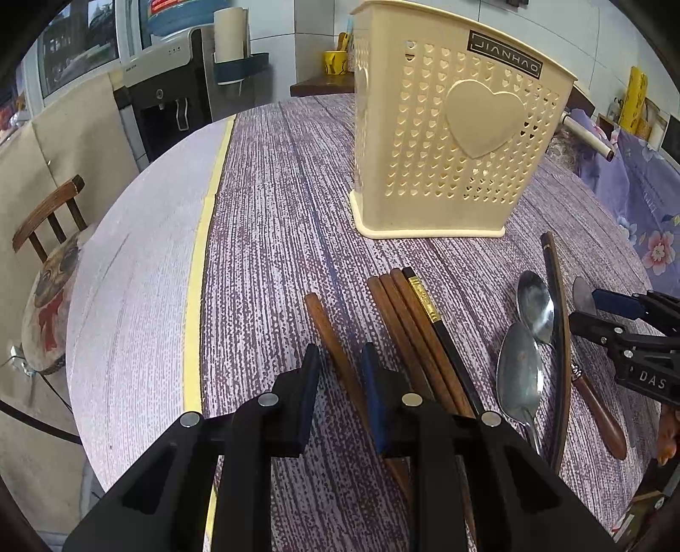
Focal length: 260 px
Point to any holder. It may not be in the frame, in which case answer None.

446,149

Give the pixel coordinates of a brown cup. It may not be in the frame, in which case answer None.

None

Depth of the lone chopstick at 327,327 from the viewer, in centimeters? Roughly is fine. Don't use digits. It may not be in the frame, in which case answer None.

fourteen centimetres

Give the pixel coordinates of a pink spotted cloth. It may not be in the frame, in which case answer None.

None

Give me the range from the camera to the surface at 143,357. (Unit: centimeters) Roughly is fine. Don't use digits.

twelve centimetres

